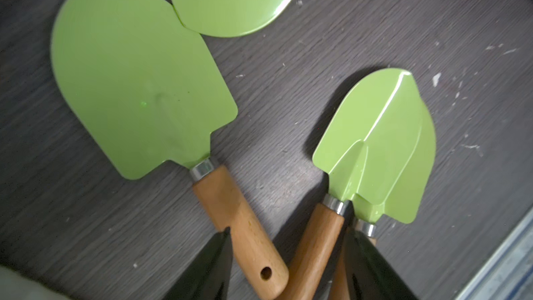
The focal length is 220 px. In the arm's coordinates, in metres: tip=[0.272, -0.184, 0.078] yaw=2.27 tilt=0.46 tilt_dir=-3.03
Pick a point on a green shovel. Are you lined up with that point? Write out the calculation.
Green shovel: at (141, 83)
Where the gripper would land: (260, 187)
Offset right in the picture ≈ -0.067 m
Offset up in the picture ≈ 0.065 m
Picture right, in the arm's axes = (cos(yaw), sin(yaw)) = (cos(2.27), sin(2.27)) = (-0.644, 0.765)
Picture up, in the arm's axes = (-sin(yaw), cos(yaw)) = (-0.765, -0.644)
Move = offset right × picture right + offset up × picture up = -0.067 × (-0.644, 0.765) + 0.065 × (-0.765, -0.644) = (-0.007, -0.093) m
Goal = tip + move = (0.272, -0.184) + (-0.007, -0.093) = (0.265, -0.277) m
Length of the move = √((-0.007)² + (-0.093)²) = 0.093 m
Lined up (within 0.02 m)? 0.093 ≥ 0.02, so no
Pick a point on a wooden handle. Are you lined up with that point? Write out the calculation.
Wooden handle: at (217, 191)
Where the gripper would land: (260, 187)
Offset right in the picture ≈ -0.028 m
Offset up in the picture ≈ 0.009 m
Picture right, in the arm's axes = (cos(yaw), sin(yaw)) = (cos(2.27), sin(2.27)) = (-0.644, 0.765)
Picture up, in the arm's axes = (-sin(yaw), cos(yaw)) = (-0.765, -0.644)
Move = offset right × picture right + offset up × picture up = -0.028 × (-0.644, 0.765) + 0.009 × (-0.765, -0.644) = (0.011, -0.027) m
Goal = tip + move = (0.272, -0.184) + (0.011, -0.027) = (0.283, -0.211) m
Length of the move = √(0.011² + (-0.027)²) = 0.029 m
Lined up (within 0.02 m)? 0.029 ≥ 0.02, so no
